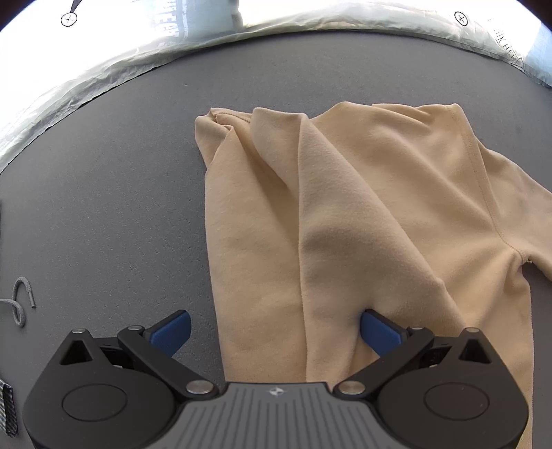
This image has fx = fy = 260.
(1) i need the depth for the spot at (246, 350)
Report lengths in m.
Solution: 0.129 metres
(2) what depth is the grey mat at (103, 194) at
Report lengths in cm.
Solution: 20.8 centimetres
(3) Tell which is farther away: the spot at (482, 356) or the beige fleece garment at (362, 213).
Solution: the beige fleece garment at (362, 213)
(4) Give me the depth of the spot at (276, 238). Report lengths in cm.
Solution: 14.7 centimetres
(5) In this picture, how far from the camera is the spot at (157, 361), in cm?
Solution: 7.1 centimetres
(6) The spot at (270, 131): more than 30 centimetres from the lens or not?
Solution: no
